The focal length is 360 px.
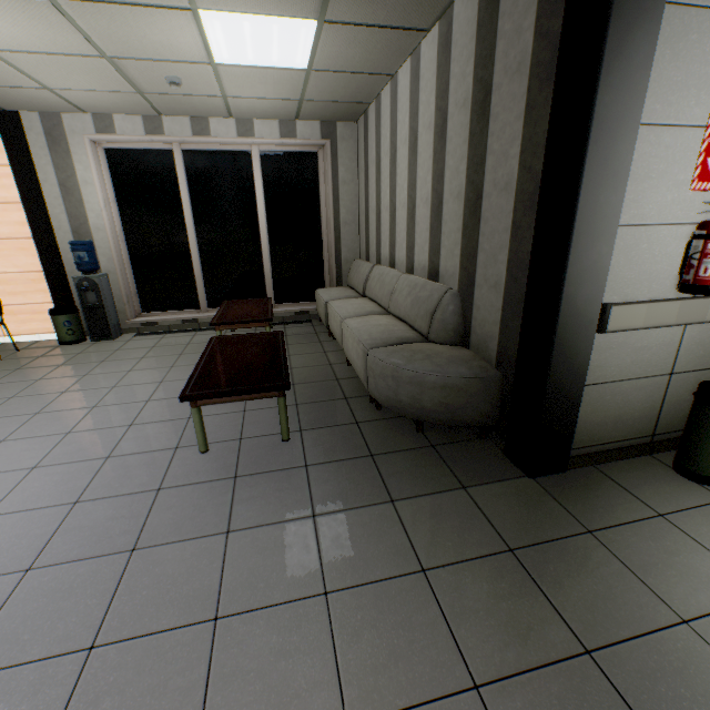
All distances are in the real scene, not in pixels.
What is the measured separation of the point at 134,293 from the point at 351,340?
451cm

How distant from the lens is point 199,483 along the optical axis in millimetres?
2473

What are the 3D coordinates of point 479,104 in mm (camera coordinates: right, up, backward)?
(918, 1840, -2611)

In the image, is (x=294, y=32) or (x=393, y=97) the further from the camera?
(x=393, y=97)

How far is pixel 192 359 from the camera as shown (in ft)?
15.9

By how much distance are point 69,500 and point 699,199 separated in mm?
4293

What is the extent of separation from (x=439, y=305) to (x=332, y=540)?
216 cm

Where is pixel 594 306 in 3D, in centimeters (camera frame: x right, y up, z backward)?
(140, 28, -208)

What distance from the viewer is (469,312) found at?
3.03 metres

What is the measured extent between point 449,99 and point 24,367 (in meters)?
5.95

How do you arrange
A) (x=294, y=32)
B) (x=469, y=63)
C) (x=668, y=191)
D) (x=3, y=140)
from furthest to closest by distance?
(x=3, y=140) > (x=294, y=32) > (x=469, y=63) > (x=668, y=191)

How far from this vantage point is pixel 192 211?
6004 mm

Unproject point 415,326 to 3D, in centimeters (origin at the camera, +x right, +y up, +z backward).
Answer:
(62, 29, -365)

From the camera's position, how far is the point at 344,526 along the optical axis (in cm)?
208

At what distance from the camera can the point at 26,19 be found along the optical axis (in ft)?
9.38

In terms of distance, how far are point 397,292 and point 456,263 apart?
1.15 metres

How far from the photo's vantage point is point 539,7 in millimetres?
1989

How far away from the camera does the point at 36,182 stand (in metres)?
5.25

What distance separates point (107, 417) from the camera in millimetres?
3387

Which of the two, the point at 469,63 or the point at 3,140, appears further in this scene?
the point at 3,140

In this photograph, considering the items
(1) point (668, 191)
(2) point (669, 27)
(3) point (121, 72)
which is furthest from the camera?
(3) point (121, 72)

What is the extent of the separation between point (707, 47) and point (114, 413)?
4902 millimetres

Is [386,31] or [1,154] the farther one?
[1,154]
